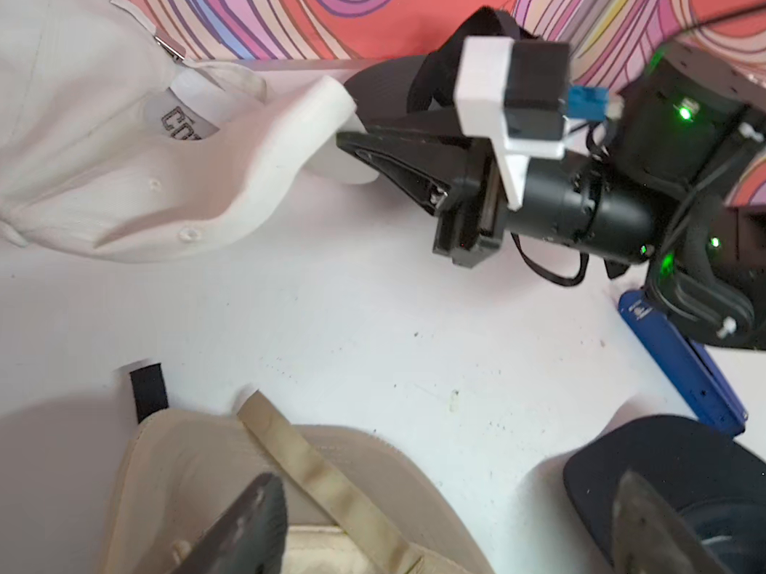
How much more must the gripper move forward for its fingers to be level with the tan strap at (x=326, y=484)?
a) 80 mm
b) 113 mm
b
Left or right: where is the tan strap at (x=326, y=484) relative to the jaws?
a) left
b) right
a
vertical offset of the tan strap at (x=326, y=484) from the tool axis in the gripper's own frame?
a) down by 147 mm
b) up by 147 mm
a
